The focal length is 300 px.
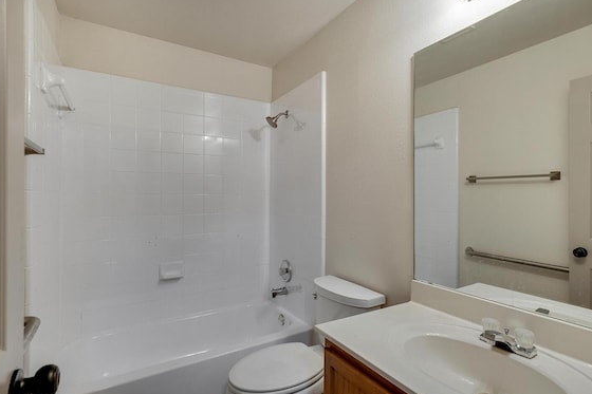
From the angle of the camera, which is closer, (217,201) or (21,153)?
(21,153)

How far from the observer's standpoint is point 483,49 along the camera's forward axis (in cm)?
107

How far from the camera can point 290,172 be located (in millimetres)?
2294

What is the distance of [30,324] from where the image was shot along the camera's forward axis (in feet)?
2.89

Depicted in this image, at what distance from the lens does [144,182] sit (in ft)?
7.13

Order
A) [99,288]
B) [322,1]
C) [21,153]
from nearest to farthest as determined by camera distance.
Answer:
[21,153]
[322,1]
[99,288]

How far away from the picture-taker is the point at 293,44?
221cm

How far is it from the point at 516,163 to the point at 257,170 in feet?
6.32

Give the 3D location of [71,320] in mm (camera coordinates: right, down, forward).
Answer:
(-1391, 770, 1944)

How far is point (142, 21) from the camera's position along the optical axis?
2.01 m

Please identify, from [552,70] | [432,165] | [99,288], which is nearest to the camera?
[552,70]

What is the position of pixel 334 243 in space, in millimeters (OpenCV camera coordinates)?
(241, 286, 1828)

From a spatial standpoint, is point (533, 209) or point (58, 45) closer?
point (533, 209)

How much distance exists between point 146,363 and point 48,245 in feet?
3.31

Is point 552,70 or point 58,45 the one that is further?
point 58,45

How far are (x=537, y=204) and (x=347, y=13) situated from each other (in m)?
1.43

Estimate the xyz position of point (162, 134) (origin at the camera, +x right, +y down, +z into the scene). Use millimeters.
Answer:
(-965, -452, 2229)

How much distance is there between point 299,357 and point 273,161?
157 cm

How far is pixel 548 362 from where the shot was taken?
78cm

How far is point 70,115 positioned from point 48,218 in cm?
73

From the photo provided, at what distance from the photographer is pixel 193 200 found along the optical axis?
7.64ft

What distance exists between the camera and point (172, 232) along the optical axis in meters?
2.26

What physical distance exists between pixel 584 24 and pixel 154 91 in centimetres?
232
